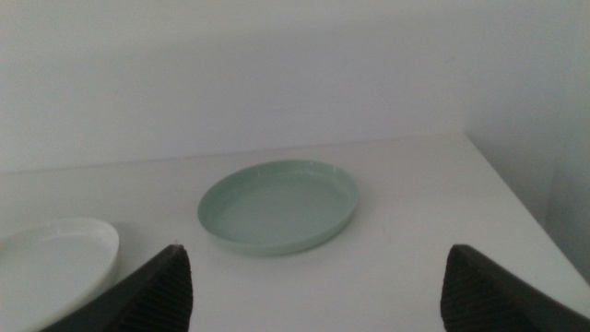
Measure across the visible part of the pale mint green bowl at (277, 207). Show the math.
Actual size ≈ 17.9 cm
Edge pixels: (201, 223), (357, 192)
Apparent size = √((357 - 201)² + (223 - 192)²) = 159 px
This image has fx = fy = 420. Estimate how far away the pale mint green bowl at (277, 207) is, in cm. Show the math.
Depth = focal length · actual size / apparent size = 420 · 17.9 / 159 = 47.3 cm
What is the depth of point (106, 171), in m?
0.647
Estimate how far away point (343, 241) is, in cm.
42.0
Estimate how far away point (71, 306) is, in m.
0.358
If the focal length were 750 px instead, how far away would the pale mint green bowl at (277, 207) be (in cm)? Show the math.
Depth = focal length · actual size / apparent size = 750 · 17.9 / 159 = 84.4 cm
